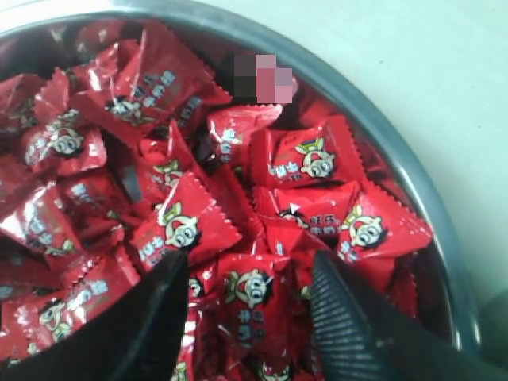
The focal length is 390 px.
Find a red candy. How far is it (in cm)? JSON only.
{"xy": [316, 155], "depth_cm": 13.4}
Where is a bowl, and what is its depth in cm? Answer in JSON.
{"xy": [217, 33], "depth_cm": 12.5}
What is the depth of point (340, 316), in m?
0.090
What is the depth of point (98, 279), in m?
0.138
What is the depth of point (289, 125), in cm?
14.7
